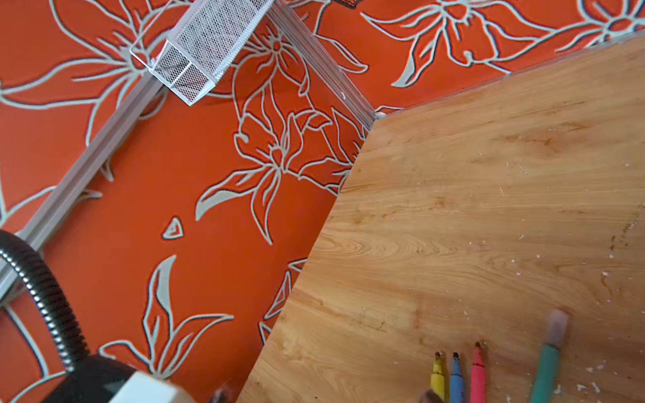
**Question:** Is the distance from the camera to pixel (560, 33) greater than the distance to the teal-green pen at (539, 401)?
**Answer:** Yes

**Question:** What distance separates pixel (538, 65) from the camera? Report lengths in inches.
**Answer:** About 22.6 inches from the camera.

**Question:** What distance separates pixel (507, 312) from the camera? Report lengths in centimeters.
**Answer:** Approximately 37.3 centimeters.

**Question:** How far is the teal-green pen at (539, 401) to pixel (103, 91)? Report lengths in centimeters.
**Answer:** Close to 71.1 centimeters.

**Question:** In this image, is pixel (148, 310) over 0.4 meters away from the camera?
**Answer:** Yes

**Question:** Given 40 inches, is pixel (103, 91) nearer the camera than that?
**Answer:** Yes

